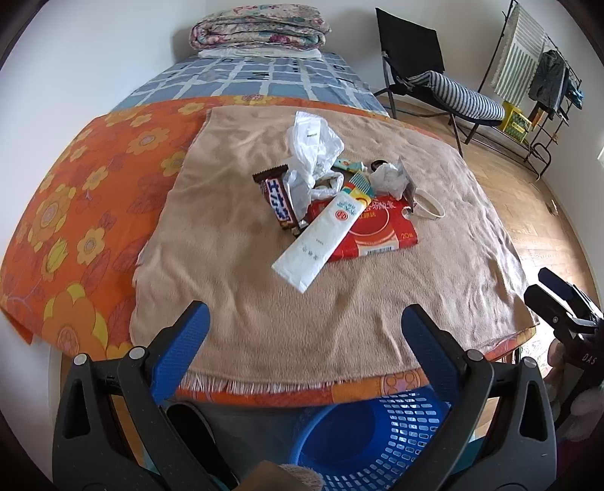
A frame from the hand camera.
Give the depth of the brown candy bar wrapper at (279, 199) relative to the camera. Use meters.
about 0.255 meters
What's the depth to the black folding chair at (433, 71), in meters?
about 0.707 meters
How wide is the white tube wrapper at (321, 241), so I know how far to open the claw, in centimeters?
about 3.8 centimeters
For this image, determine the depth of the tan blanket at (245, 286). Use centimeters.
about 23.4 centimeters
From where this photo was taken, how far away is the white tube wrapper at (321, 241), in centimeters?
about 24.4 centimeters
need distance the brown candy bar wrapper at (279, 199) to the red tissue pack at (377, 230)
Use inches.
about 4.9 inches
